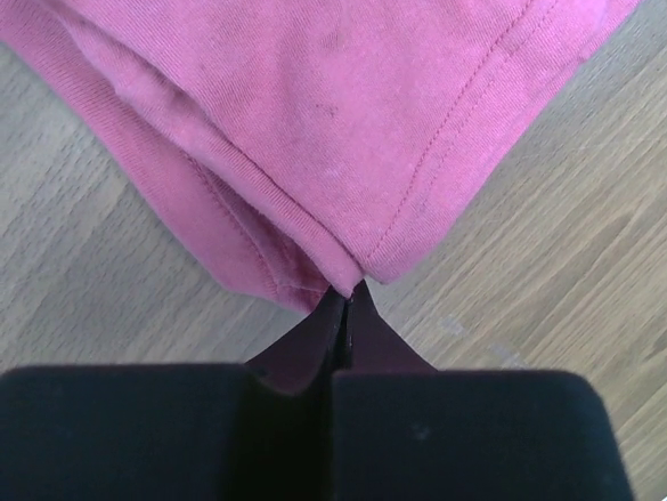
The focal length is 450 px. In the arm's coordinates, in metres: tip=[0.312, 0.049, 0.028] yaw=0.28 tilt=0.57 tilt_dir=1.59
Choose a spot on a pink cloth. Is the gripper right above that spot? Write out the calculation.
Pink cloth: pixel (308, 110)
Where the gripper would land: (345, 263)
Error right in the image ≈ -0.010 m
Error up in the image ≈ 0.055 m
Image right, in the arm's axes = (cos(yaw), sin(yaw)) = (cos(0.28), sin(0.28)) = (0.961, 0.276)
Image up, in the arm's axes = (-sin(yaw), cos(yaw)) = (-0.276, 0.961)
Move = error right * image right + error up * image up = -0.010 * (0.961, 0.276) + 0.055 * (-0.276, 0.961) = (-0.025, 0.050) m
Target = tip + move = (0.312, 0.049) + (-0.025, 0.050) = (0.287, 0.099) m
Length of the move = sqrt((-0.025)^2 + 0.050^2) = 0.056 m
Lined up (within 0.02 m)? 0.056 >= 0.02, so no
